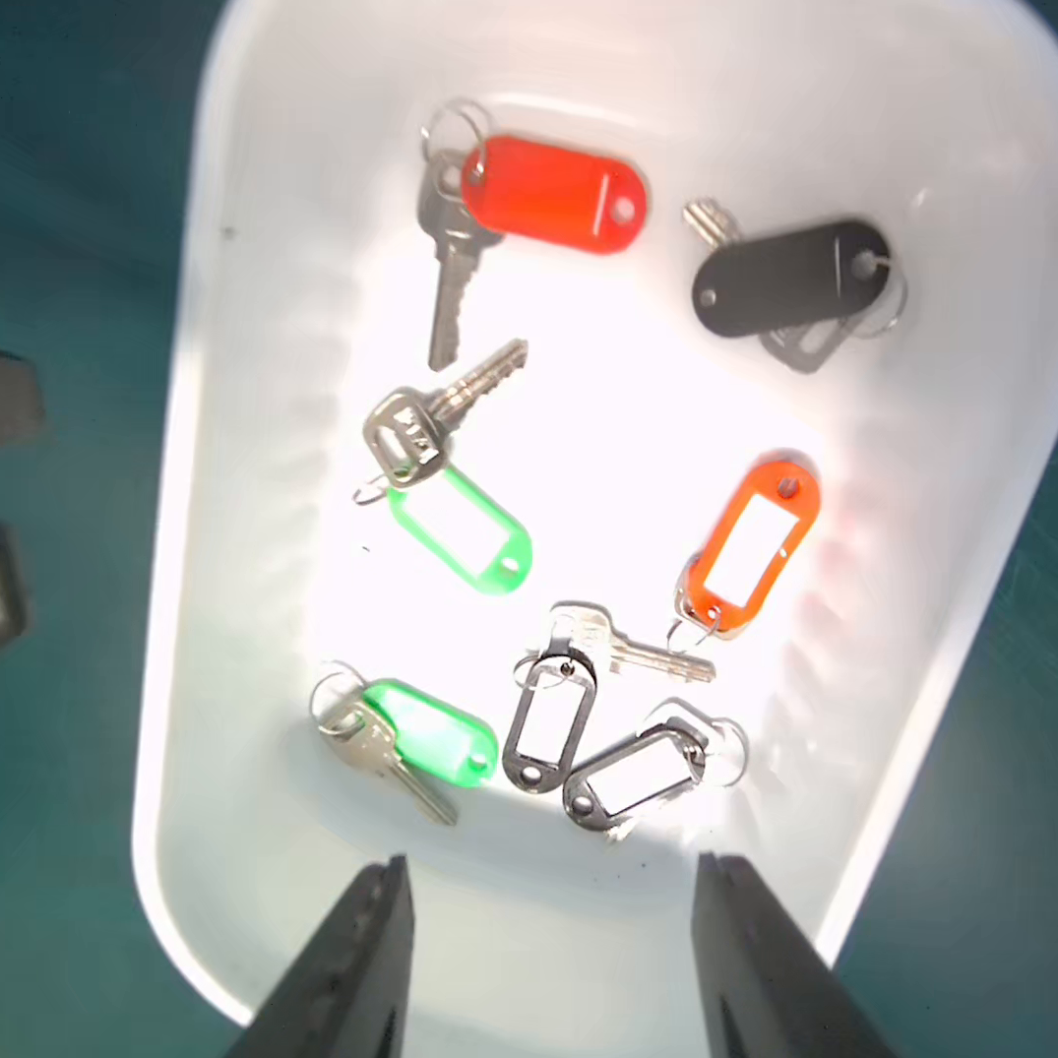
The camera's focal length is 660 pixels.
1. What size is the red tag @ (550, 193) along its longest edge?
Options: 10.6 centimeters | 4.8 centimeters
4.8 centimeters
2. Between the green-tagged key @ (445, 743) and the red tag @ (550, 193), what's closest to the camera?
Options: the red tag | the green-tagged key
the red tag
